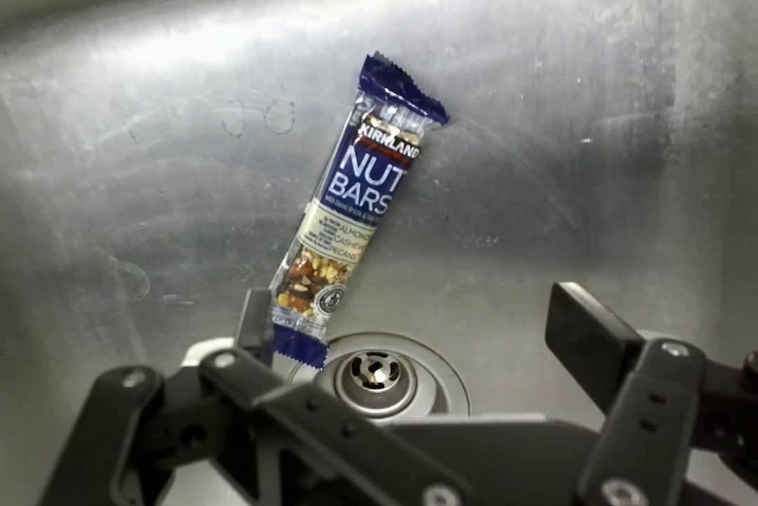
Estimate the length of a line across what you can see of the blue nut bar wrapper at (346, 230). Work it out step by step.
Physical size: about 15.9 cm
Edge pixels: (293, 358), (411, 79)
Apparent size = sqrt((411 - 293)^2 + (358 - 79)^2) = 303 px
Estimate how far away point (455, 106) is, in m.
0.247
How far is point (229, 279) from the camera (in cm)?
29.1
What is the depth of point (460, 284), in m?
0.280
